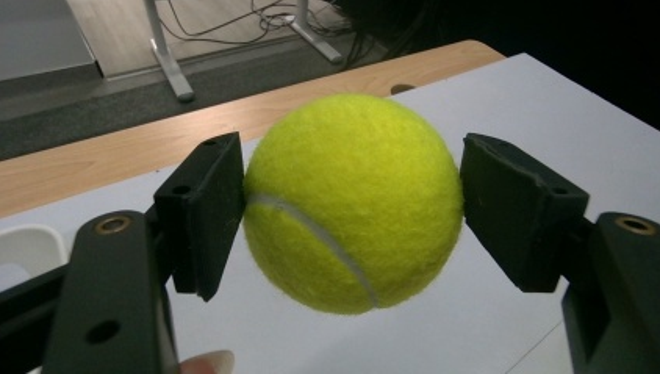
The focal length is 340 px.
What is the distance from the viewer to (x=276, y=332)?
24.2 cm

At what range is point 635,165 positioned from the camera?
0.415 m

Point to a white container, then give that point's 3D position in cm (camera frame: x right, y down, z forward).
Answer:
[25, 249], at (-16.1, 3.3, 17.8)

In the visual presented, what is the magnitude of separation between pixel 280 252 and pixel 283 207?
10mm

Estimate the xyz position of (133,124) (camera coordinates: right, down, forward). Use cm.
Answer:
(-78.0, -24.9, 134.1)

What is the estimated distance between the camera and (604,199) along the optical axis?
366mm

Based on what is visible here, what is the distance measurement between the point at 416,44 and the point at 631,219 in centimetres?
164.6

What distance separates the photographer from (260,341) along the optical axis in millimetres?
236

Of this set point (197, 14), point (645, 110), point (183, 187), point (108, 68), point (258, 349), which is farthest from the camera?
point (197, 14)

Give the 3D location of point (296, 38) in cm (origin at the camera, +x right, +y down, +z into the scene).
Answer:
(-19.3, -85.3, 194.2)

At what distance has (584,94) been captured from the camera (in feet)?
1.690

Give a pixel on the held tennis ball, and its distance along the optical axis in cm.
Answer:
(354, 202), 6.8 cm

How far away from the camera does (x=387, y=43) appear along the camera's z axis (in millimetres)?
1827

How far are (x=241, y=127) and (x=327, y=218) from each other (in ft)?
1.209

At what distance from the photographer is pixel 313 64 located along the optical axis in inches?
70.00

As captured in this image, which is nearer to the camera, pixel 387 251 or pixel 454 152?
pixel 387 251

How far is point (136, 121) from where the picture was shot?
4.441 ft

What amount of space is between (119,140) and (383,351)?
13.80 inches

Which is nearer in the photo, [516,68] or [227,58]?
[516,68]
